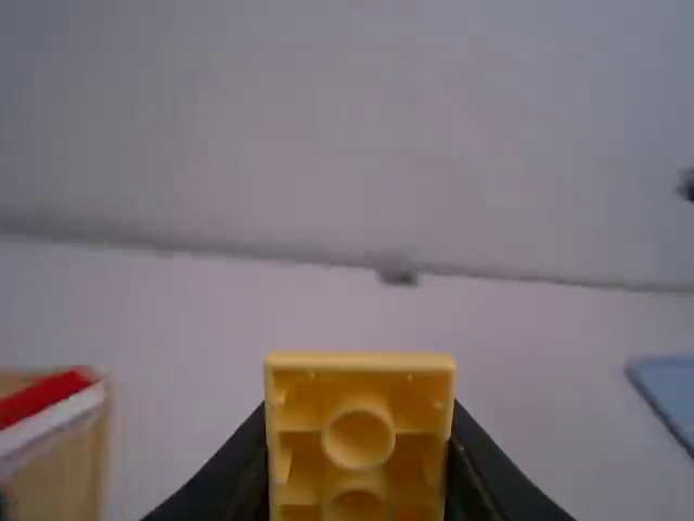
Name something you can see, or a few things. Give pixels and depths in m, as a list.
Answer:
- single yellow plastic toy block (360, 396): 0.067 m

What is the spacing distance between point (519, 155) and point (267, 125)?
1.055 feet

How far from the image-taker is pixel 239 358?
42.0 cm

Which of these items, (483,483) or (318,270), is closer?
(483,483)

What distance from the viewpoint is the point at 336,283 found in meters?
0.55

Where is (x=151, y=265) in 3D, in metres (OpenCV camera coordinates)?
(-0.223, 0.001, 0.458)

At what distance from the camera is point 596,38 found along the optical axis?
1.491 feet

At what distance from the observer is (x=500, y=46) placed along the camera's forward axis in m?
0.44

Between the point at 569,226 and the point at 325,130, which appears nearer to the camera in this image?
the point at 325,130

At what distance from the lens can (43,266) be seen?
408 millimetres

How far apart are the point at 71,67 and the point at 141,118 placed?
0.07 m

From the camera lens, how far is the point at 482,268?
701 millimetres

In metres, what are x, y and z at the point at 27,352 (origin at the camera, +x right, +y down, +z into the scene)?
(-0.274, 0.073, 0.349)

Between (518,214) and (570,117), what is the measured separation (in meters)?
0.15

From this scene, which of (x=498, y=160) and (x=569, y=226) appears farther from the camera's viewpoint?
(x=569, y=226)

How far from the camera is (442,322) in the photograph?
575 mm

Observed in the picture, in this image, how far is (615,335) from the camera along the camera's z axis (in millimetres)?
723

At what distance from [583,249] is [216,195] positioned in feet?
1.95
